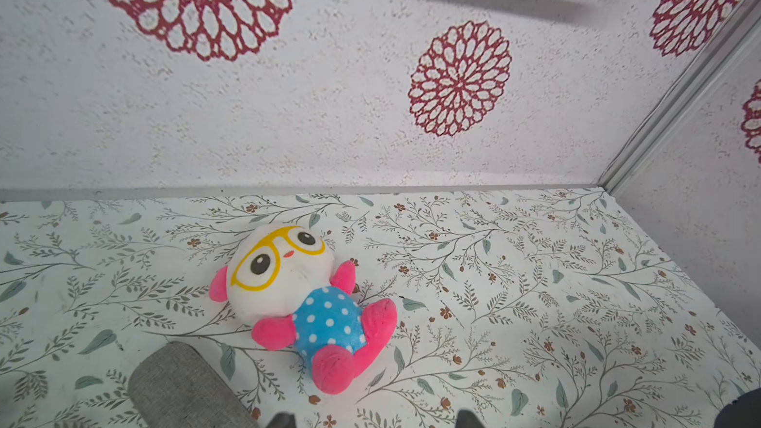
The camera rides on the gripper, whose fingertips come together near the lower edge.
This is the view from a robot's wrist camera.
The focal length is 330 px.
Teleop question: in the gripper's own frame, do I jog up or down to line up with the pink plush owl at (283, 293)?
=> Down.
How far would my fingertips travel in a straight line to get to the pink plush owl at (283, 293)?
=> About 0.245 meters.
